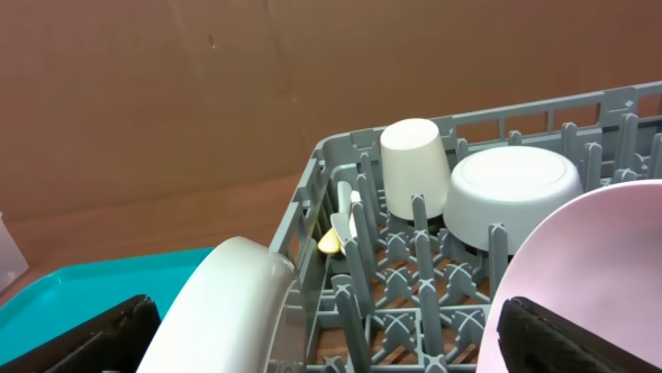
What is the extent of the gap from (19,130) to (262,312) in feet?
2.698

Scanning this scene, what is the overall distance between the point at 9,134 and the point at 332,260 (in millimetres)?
715

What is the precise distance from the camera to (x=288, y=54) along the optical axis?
1.852 ft

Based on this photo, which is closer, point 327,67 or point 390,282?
point 390,282

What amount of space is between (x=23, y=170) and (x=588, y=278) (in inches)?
36.31

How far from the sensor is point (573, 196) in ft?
0.893

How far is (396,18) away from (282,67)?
187 millimetres

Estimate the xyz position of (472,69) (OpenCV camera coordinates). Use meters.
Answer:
(0.214, -0.178, 0.548)

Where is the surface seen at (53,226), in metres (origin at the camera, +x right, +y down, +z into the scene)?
(-0.540, 0.078, 0.700)

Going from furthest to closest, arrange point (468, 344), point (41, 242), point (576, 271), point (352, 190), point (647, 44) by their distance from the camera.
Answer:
1. point (41, 242)
2. point (647, 44)
3. point (352, 190)
4. point (468, 344)
5. point (576, 271)

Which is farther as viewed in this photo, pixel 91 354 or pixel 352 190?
pixel 352 190

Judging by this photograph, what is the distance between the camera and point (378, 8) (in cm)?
52.3

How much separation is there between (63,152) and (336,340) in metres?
0.674

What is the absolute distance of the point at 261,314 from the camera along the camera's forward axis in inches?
3.91

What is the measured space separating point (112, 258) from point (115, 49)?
33.7cm

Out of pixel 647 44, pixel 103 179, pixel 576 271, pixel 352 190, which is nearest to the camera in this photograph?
pixel 576 271

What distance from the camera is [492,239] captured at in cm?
25.0

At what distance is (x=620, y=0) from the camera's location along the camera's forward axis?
19.31 inches

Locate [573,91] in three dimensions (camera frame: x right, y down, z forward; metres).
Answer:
(0.368, -0.144, 0.548)

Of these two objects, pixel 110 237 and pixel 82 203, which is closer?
pixel 110 237

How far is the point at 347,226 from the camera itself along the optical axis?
356 mm

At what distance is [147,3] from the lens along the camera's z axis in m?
0.549

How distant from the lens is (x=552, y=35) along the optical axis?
51.7 cm
